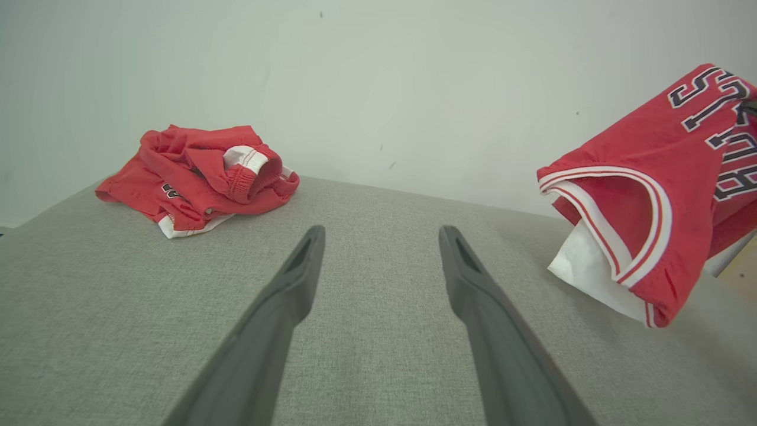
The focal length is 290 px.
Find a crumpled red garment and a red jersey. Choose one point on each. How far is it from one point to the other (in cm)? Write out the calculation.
Crumpled red garment: pixel (198, 178), depth ≈ 28.0 cm
Red jersey: pixel (627, 142), depth ≈ 28.7 cm
Gap in the image plane ≈ 43.8 cm
Depth gap = 28.7 − 28.0 = 0.7 cm
Straight-line distance = √(gap in the image plane² + depth gap²) = √(43.8² + 0.7²) = 43.8 cm
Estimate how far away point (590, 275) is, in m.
0.303
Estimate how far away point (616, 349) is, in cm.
26.9
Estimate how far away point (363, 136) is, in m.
0.570
